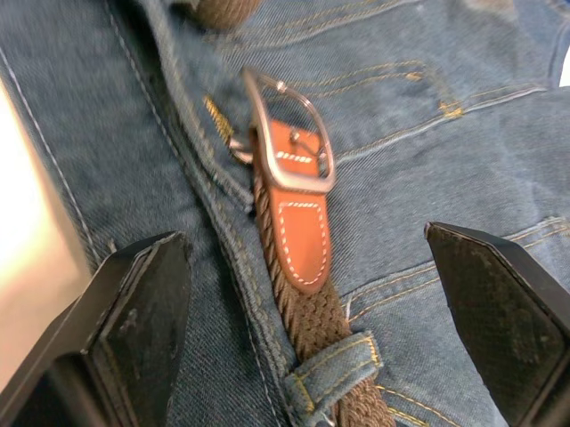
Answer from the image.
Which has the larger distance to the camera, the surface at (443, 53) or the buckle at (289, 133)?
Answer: The surface at (443, 53)
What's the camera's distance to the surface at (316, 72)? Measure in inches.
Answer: 6.4 inches
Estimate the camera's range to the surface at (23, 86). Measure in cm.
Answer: 10.6 centimetres
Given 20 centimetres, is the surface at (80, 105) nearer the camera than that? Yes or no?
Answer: Yes
